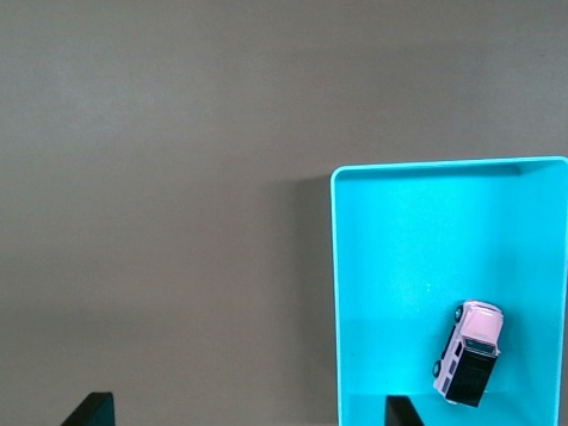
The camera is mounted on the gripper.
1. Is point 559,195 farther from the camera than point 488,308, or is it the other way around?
point 488,308
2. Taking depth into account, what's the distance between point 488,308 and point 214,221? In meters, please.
0.355 m
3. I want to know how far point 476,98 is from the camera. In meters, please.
0.545 m
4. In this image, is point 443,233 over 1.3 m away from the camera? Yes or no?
no
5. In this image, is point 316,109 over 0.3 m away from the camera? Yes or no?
yes
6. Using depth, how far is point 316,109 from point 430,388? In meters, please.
0.389 m
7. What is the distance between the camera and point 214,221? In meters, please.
0.588 m
